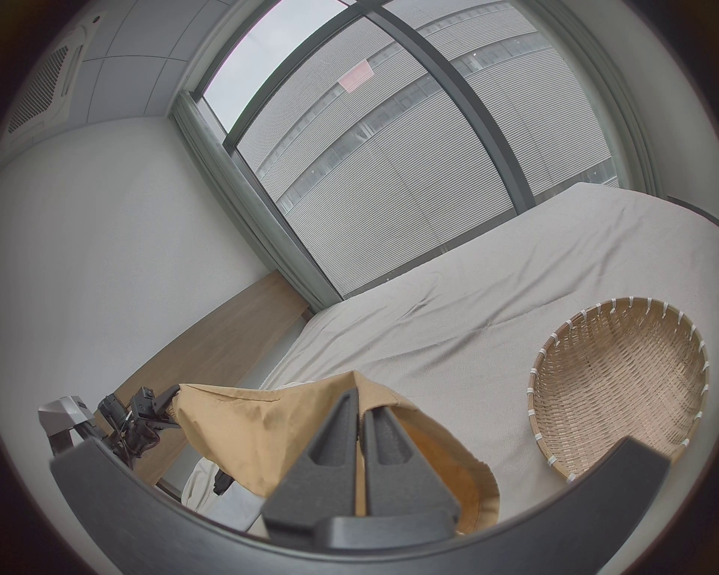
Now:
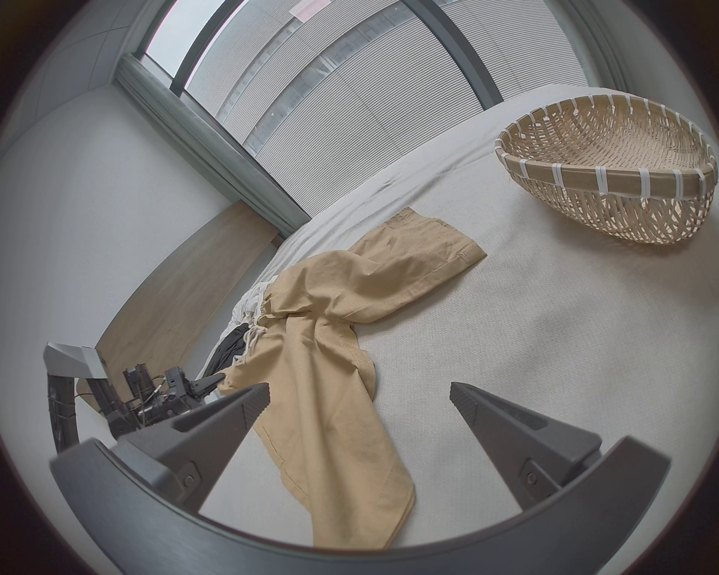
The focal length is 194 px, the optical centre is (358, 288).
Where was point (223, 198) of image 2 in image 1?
[262, 265]
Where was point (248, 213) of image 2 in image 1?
[283, 284]
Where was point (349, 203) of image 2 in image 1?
[383, 306]
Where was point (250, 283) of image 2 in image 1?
[276, 355]
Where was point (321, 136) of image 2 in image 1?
[361, 225]
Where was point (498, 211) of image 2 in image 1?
[517, 415]
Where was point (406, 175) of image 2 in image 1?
[442, 301]
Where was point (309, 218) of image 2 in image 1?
[340, 298]
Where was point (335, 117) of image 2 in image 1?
[375, 210]
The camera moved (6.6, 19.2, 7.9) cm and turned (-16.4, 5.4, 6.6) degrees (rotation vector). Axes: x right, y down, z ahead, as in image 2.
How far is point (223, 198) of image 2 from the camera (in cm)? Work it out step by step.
Match in image 1: (262, 265)
Lens distortion: too large to triangulate
Depth ≈ 120.5 cm
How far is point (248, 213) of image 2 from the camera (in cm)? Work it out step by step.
Match in image 1: (283, 284)
Lens distortion: too large to triangulate
Depth ≈ 124.3 cm
